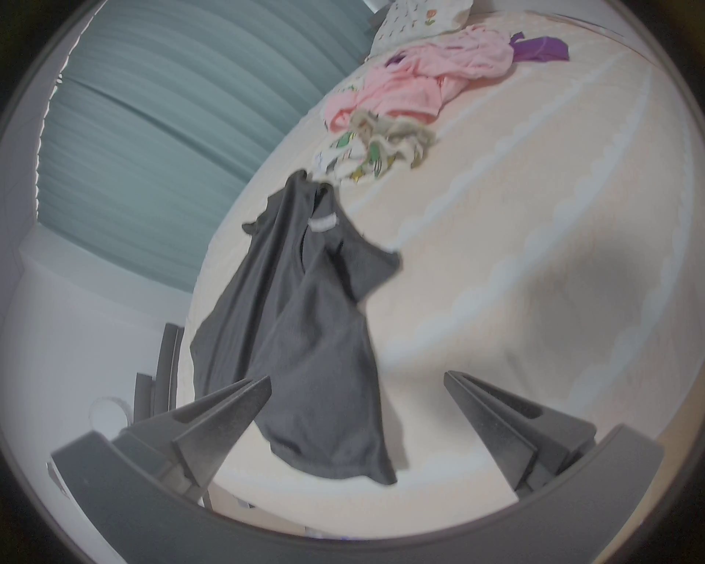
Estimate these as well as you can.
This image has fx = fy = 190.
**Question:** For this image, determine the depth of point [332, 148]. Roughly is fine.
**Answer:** 0.23 meters

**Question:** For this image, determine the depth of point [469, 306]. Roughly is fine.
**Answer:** 0.10 meters

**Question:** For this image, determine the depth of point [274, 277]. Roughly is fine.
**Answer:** 0.25 meters

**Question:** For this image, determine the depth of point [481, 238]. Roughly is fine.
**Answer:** 0.11 meters

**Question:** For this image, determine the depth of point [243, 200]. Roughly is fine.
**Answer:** 0.86 meters

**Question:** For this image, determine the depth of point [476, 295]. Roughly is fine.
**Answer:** 0.10 meters

